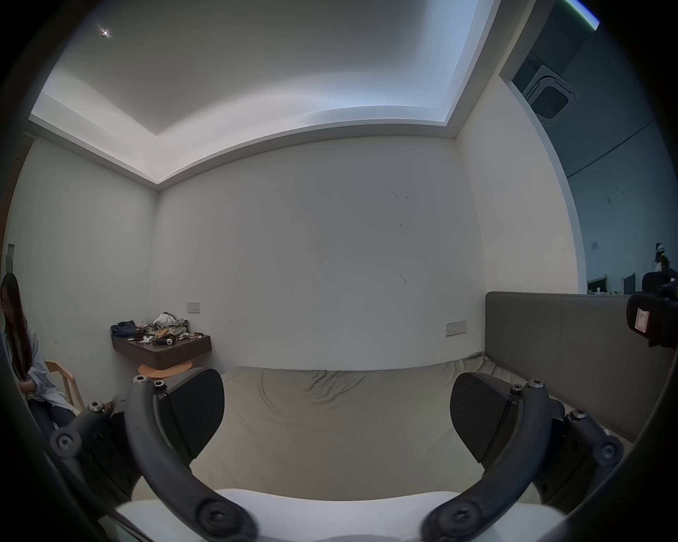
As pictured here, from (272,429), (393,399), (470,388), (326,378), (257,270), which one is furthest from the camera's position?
(257,270)

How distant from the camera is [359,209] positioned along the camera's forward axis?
4.646 feet

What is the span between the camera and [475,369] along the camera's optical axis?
104.8cm

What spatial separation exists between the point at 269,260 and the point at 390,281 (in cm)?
90.4

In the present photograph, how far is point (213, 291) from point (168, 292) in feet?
2.163

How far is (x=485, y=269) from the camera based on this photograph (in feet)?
4.229

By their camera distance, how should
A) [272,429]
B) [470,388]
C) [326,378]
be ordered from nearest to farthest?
[470,388], [272,429], [326,378]

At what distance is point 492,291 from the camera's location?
118.6 cm

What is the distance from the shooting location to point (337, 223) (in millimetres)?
1425

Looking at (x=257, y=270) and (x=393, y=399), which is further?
(x=257, y=270)

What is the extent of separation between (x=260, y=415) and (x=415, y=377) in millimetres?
952

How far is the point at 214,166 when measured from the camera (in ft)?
5.093

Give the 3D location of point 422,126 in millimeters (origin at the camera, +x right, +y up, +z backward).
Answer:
(685, 1201, -1281)

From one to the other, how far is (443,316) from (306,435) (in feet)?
3.808

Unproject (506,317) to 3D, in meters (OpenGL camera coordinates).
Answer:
(1.065, -0.289, -0.967)

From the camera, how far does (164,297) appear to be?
5.133 ft

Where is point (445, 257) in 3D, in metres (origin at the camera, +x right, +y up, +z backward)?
(0.775, 0.109, -1.331)

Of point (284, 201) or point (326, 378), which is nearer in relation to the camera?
point (326, 378)

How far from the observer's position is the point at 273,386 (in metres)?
1.128

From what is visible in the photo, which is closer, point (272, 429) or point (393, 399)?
point (272, 429)

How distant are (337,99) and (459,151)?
1175 millimetres

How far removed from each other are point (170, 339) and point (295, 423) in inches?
44.80

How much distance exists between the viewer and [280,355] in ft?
4.607
